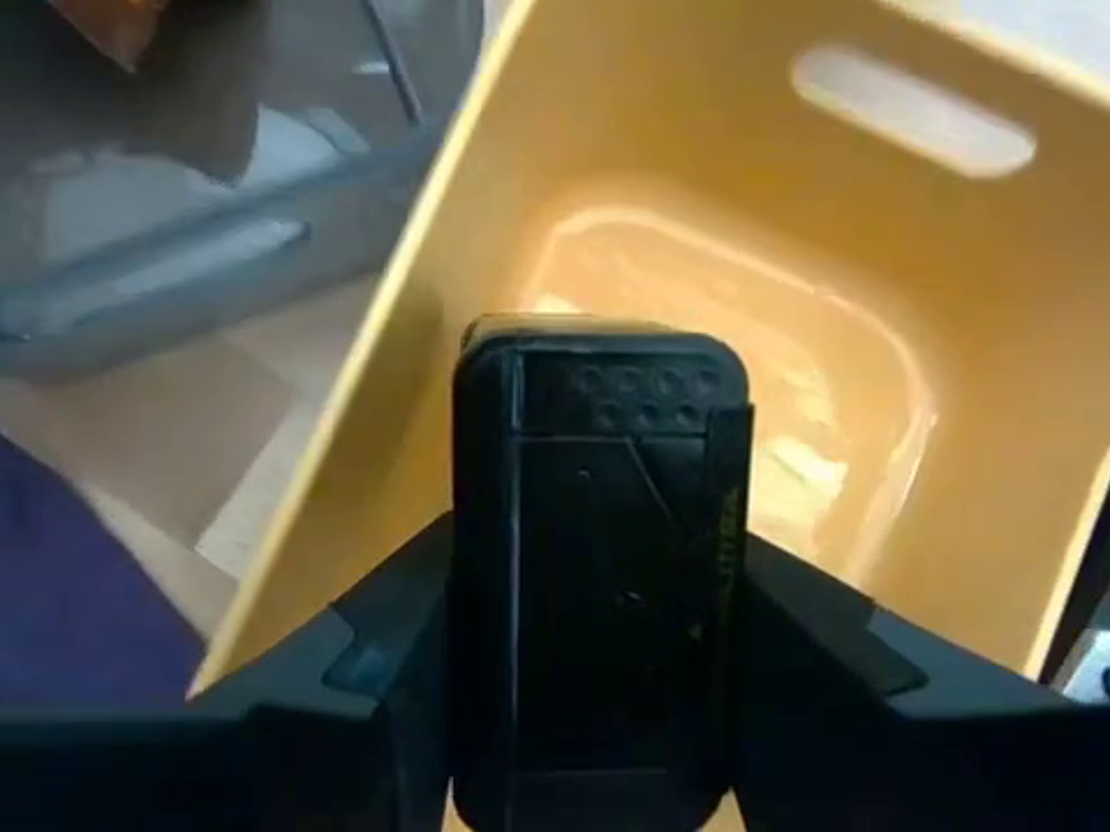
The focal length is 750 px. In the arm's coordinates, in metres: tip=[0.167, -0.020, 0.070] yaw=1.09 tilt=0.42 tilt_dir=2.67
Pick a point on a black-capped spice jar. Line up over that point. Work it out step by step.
Black-capped spice jar: at (602, 509)
Where the gripper would land: (590, 543)
Gap right in the picture: about -0.002 m
Gap up in the picture: about 0.007 m
Picture right, in the arm's axes = (cos(yaw), sin(yaw)) = (cos(1.09), sin(1.09)) = (0.462, 0.887)
Picture up, in the arm's axes = (-sin(yaw), cos(yaw)) = (-0.887, 0.462)
Move = gap right * picture right + gap up * picture up = -0.002 * (0.462, 0.887) + 0.007 * (-0.887, 0.462) = (-0.007, 0.001) m
New position = tip + move = (0.167, -0.020) + (-0.007, 0.001) = (0.160, -0.019) m
Length of the move = sqrt((-0.007)^2 + 0.001^2) = 0.007 m
Lined up to begin with (within 0.02 m)? 0.007 < 0.02, so yes
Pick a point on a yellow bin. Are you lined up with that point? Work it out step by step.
Yellow bin: at (706, 301)
Where the gripper would land: (590, 543)
Gap right in the picture: about 0.038 m
Gap up in the picture: about 0.054 m
Picture right, in the arm's axes = (cos(yaw), sin(yaw)) = (cos(1.09), sin(1.09)) = (0.462, 0.887)
Picture up, in the arm's axes = (-sin(yaw), cos(yaw)) = (-0.887, 0.462)
Move = gap right * picture right + gap up * picture up = 0.038 * (0.462, 0.887) + 0.054 * (-0.887, 0.462) = (-0.030, 0.059) m
New position = tip + move = (0.167, -0.020) + (-0.030, 0.059) = (0.137, 0.039) m
Length of the move = sqrt((-0.030)^2 + 0.059^2) = 0.066 m
Lined up (within 0.02 m)? 0.066 >= 0.02, so no
